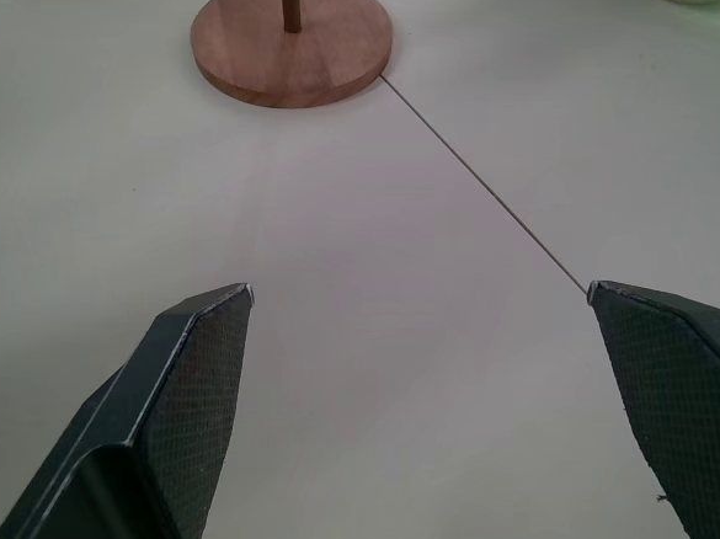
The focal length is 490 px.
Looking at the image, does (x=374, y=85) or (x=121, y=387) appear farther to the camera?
(x=374, y=85)

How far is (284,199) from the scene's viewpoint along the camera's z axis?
288mm

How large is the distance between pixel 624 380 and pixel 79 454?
8.9cm

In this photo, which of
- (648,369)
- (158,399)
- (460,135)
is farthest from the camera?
(460,135)

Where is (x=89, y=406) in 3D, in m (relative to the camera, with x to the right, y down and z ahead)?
(-0.034, 0.017, 0.061)

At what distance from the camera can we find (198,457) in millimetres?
71

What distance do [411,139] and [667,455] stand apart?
0.272 m

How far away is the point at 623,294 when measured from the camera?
90mm

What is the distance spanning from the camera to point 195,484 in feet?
0.228

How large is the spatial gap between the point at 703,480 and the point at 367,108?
1.005 feet

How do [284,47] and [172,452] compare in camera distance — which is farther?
[284,47]

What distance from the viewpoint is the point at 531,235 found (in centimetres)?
28.4

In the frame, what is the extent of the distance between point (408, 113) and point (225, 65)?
131mm

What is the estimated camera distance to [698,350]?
0.227 feet

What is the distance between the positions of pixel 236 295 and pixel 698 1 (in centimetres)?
50.8

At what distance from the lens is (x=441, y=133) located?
1.072ft

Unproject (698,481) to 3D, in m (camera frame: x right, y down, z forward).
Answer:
(0.048, 0.030, 0.069)

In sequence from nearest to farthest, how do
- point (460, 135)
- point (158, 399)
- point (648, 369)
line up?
point (158, 399) → point (648, 369) → point (460, 135)

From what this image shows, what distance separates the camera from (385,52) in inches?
13.86

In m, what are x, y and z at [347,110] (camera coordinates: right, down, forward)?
(-0.009, -0.110, 0.335)

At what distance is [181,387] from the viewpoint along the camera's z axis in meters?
0.066

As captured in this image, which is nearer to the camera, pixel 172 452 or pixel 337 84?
pixel 172 452

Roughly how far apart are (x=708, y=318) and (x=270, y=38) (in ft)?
1.163
